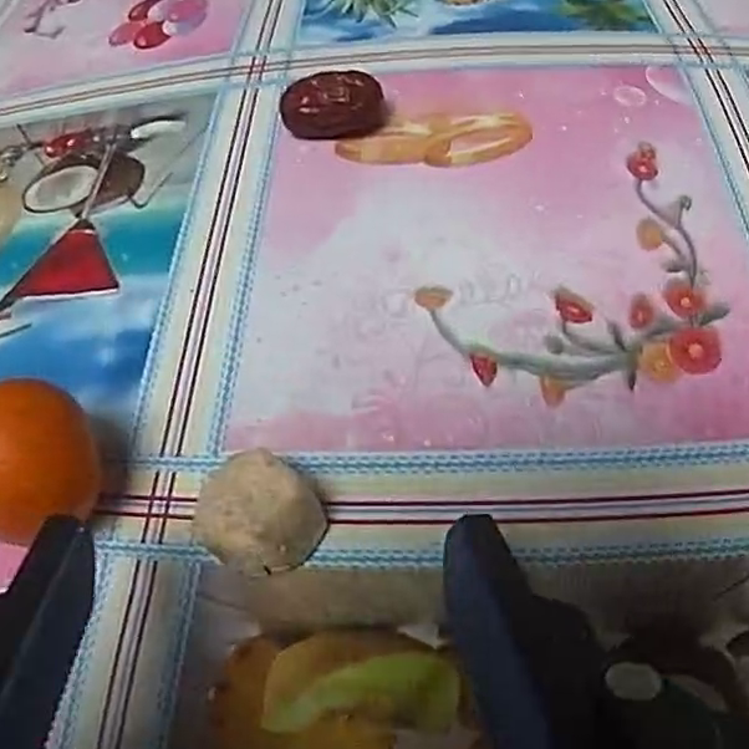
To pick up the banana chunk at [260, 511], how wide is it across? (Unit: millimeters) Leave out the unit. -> 24
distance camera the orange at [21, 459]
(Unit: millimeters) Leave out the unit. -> 134
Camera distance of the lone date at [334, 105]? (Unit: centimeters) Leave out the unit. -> 19.9
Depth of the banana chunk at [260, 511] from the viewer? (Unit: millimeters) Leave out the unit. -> 133
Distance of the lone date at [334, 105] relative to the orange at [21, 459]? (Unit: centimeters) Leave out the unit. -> 12.5
